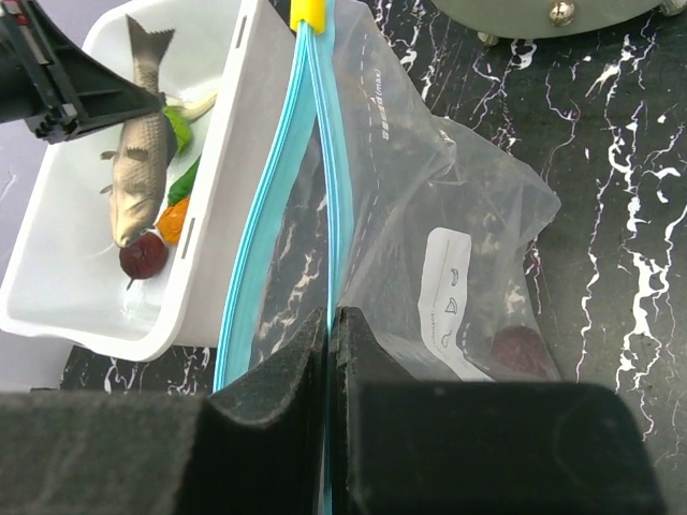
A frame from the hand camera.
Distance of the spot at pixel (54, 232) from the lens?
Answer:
The spot at pixel (54, 232) appears at a camera distance of 581 millimetres.
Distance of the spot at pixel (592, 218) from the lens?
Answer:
The spot at pixel (592, 218) appears at a camera distance of 371 millimetres.
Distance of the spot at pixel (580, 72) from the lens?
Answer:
The spot at pixel (580, 72) appears at a camera distance of 411 millimetres.
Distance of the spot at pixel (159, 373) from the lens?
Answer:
The spot at pixel (159, 373) appears at a camera distance of 585 millimetres.
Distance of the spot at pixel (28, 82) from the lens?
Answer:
The spot at pixel (28, 82) appears at a camera distance of 359 millimetres.
